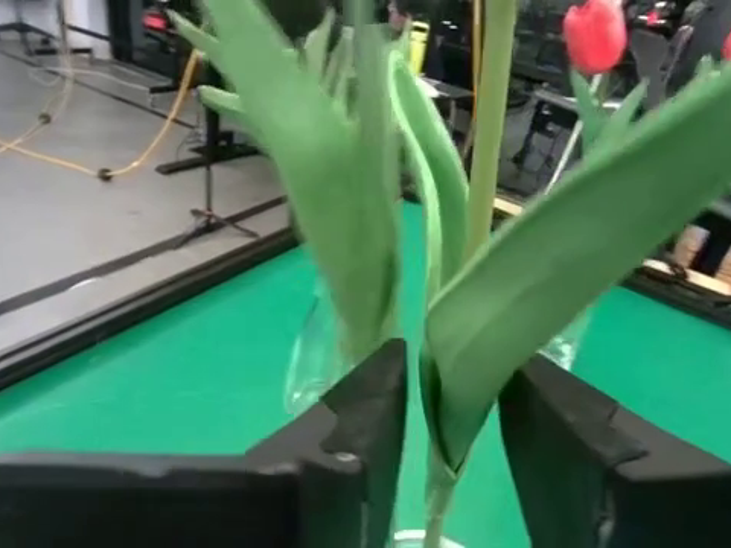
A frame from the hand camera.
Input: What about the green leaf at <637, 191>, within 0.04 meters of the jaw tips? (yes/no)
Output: no
